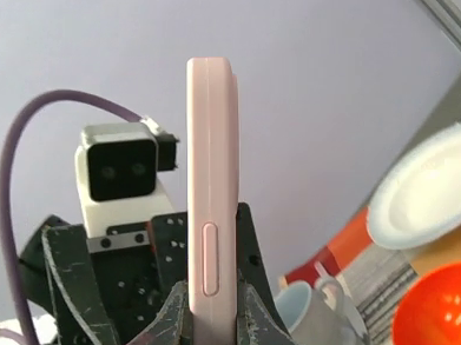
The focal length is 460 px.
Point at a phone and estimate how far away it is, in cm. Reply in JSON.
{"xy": [211, 179], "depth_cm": 11.0}
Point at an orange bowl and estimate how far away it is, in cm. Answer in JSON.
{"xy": [447, 318], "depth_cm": 44.7}
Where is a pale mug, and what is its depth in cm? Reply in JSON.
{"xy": [309, 314], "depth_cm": 53.7}
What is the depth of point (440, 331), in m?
0.444
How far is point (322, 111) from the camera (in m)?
0.800
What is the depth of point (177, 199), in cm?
77.2
